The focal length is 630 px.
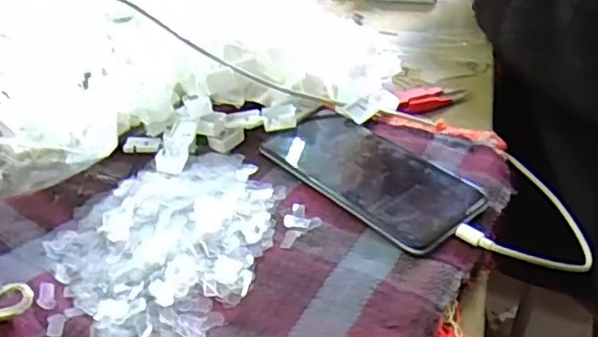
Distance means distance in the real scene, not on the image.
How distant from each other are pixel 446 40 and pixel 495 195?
290mm

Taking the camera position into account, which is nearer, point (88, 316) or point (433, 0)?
point (88, 316)

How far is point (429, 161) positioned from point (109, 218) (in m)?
0.226

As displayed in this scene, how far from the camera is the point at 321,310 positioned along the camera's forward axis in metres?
0.357

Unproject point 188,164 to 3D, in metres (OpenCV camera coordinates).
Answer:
(-0.081, -0.003, 0.467)

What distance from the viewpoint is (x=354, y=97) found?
511 millimetres

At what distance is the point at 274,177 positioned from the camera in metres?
0.458

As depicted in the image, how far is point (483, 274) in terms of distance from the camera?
393mm

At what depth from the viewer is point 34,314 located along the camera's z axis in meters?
0.350

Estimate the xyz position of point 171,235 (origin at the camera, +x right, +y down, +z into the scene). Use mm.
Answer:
(-81, 42, 401)

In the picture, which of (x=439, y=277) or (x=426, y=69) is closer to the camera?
(x=439, y=277)

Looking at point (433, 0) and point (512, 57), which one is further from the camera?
point (433, 0)

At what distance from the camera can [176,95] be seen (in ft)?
1.737

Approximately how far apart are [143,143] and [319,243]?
0.176 m

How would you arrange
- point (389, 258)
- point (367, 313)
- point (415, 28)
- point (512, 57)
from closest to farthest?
point (367, 313), point (389, 258), point (512, 57), point (415, 28)

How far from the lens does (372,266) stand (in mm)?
382

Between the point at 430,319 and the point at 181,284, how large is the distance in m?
0.144

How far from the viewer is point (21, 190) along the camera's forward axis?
439 mm

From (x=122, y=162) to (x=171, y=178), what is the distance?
6.2 centimetres

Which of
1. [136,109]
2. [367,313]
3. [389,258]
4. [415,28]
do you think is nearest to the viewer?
[367,313]

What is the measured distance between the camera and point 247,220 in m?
0.419

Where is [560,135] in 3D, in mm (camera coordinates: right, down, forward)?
(245, -31, 596)

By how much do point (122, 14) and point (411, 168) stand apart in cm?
41.8
